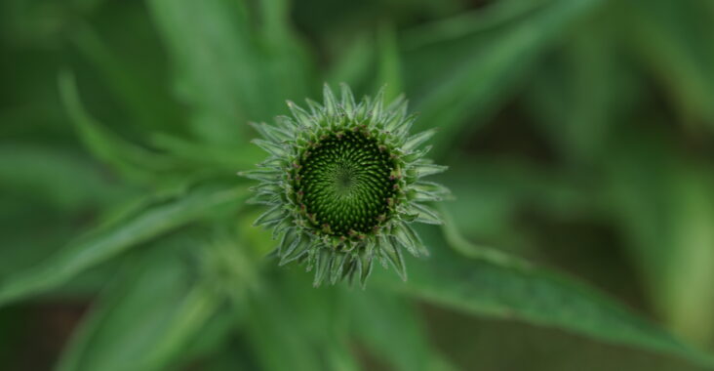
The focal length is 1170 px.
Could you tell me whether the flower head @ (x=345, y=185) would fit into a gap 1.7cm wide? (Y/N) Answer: N
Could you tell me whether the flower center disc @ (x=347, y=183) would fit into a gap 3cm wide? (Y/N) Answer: Y
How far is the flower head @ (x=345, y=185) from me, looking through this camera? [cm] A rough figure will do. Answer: The flower head @ (x=345, y=185) sits about 16cm away.
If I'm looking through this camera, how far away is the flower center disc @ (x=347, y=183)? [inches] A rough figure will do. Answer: The flower center disc @ (x=347, y=183) sits about 7in away.
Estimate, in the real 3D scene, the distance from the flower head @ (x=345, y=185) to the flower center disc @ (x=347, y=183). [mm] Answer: It comes to 1mm.
